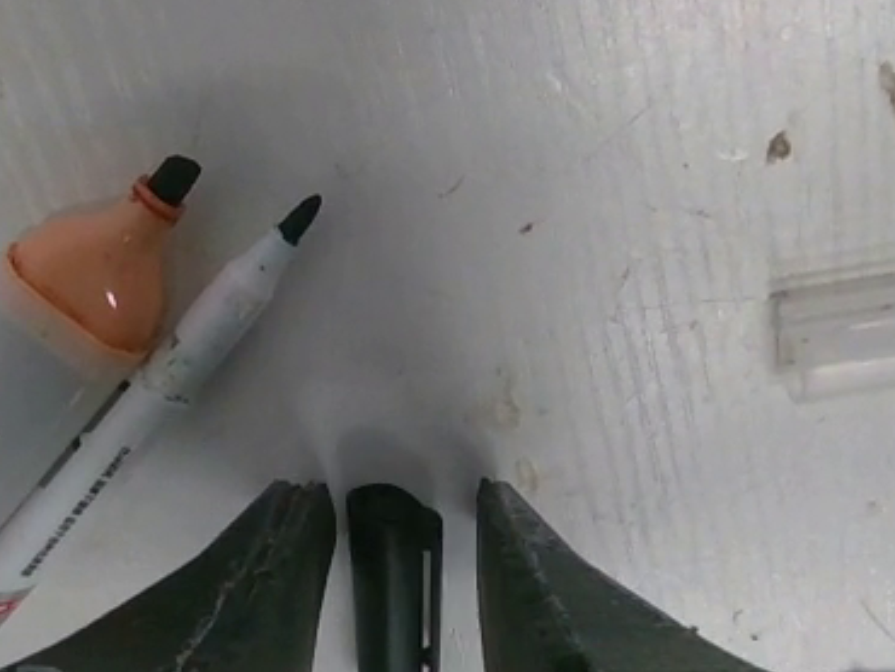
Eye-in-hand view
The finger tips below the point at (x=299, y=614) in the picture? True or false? False.
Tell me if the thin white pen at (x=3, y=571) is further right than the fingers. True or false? False.
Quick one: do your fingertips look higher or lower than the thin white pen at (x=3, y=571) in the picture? Higher.
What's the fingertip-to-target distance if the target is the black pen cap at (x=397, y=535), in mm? 5 mm.
